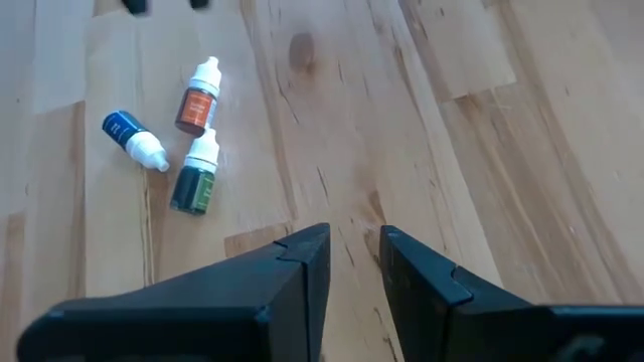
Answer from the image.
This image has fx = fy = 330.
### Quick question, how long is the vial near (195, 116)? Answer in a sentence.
It comes to about 5.0cm.

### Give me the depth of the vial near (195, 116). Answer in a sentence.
That's 18.7cm.

